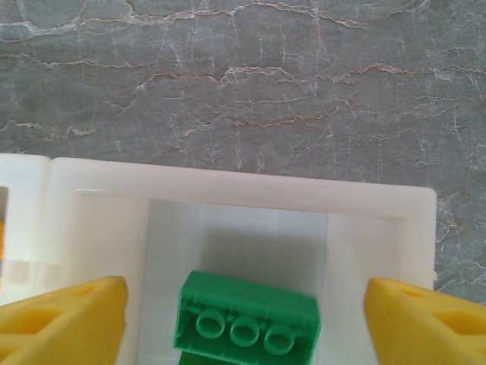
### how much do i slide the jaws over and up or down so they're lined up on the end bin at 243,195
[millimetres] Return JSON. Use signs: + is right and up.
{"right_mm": -1, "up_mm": 29}

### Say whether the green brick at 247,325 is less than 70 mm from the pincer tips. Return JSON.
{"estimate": true}

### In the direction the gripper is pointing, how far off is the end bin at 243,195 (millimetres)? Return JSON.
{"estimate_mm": 11}

